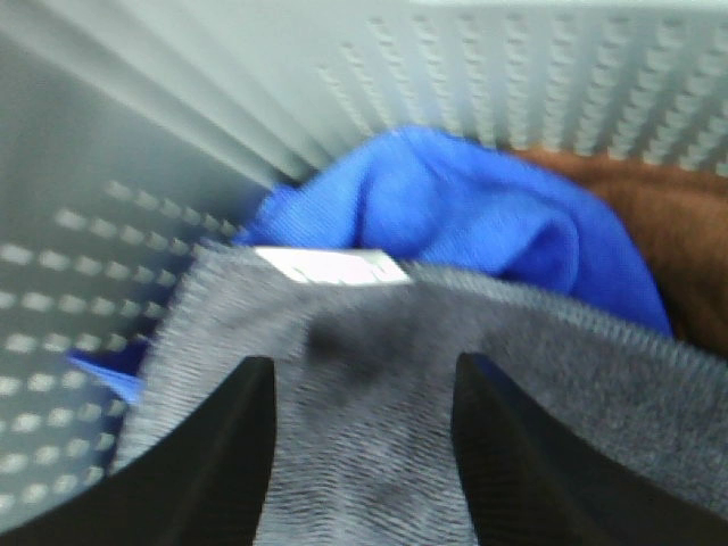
the white label seen at 331,266 observed depth:
150 mm
closer: point 266,141 or the bright blue cloth seen at 477,216:
The bright blue cloth seen at 477,216
the brown cloth seen at 659,216 distance to camera:
169 mm
depth of the towel seen at 375,398:
148 mm
dist the bright blue cloth seen at 477,216 to point 462,322:
32 mm
